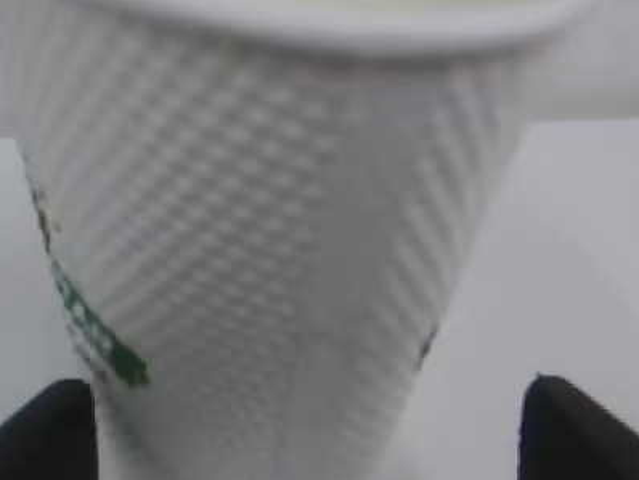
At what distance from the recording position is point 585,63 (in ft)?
1.025

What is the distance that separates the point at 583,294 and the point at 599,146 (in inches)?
3.27

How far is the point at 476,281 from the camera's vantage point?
0.198m

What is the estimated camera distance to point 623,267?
208 mm

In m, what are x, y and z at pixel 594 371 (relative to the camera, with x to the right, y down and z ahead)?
(0.060, 0.029, 0.175)

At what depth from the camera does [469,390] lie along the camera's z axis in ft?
0.548

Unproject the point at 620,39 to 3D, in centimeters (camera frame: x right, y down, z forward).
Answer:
(11.7, -7.8, 31.1)

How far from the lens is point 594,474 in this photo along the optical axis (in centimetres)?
9.6

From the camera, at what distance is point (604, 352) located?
180 millimetres

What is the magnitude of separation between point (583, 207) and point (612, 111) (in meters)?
0.119

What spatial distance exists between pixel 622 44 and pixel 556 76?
32mm

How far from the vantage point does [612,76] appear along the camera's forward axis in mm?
322

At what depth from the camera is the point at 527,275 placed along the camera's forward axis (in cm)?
20.1

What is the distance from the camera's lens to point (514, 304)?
0.191 meters

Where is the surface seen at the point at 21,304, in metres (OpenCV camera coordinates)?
(-0.067, 0.015, 0.178)
